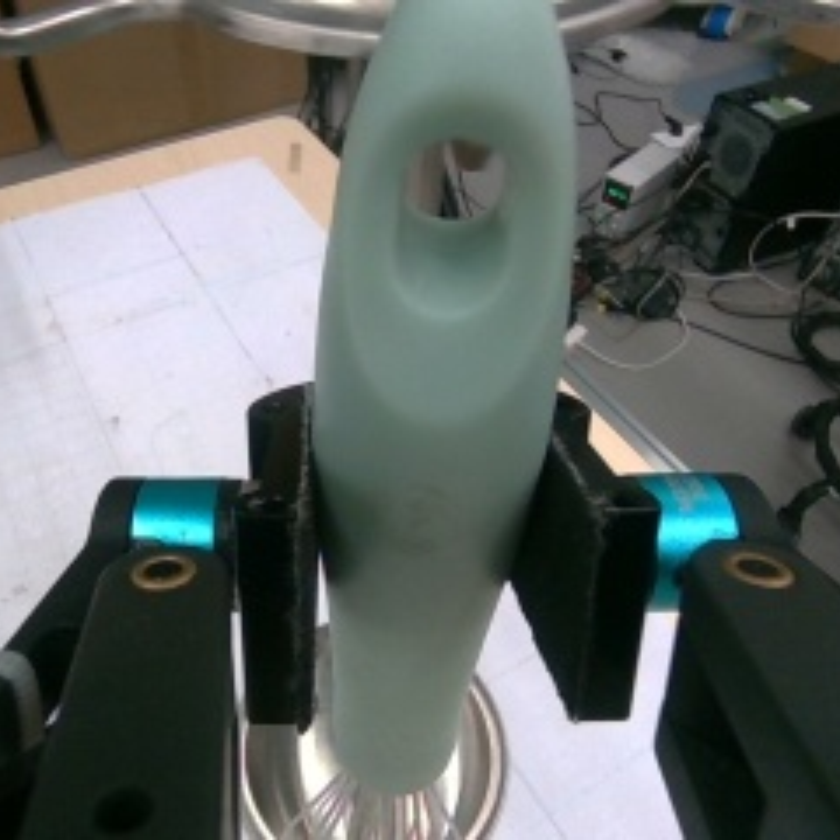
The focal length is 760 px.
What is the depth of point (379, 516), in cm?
8.6
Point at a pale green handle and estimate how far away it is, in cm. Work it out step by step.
Position in the image: (442, 288)
Edges: (317, 382), (550, 404)
Size in pixels = √((550 − 317)² + (404 − 382)²) = 234 px
Physical size ≈ 2.4 cm
Distance from the camera = focal length × physical size / size in pixels = 760 × 2.4 / 234 = 7.8 cm
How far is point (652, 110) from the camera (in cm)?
218.6
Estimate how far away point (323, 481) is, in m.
0.09
